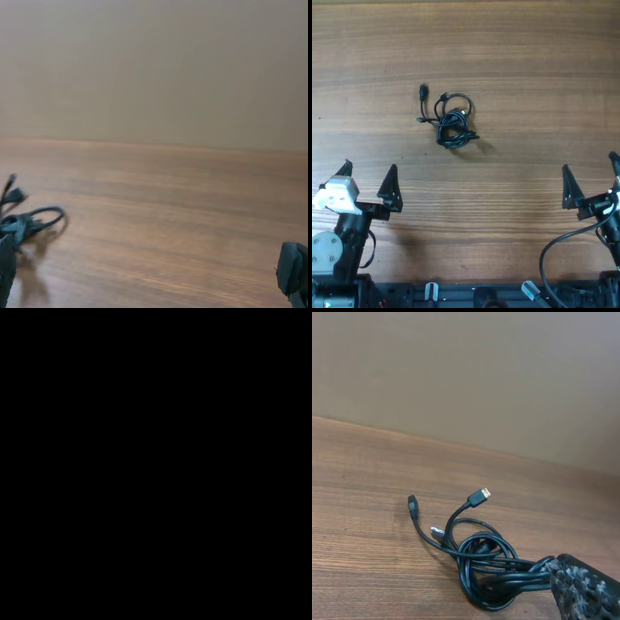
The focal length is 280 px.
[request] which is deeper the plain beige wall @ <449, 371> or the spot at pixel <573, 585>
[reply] plain beige wall @ <449, 371>
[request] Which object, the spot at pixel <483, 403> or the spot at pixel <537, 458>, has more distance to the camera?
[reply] spot at pixel <537, 458>
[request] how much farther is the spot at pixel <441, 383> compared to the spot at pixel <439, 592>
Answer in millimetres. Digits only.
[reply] 291
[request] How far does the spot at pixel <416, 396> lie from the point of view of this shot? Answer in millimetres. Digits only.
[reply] 586
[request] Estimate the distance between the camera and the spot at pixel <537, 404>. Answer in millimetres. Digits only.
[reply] 682
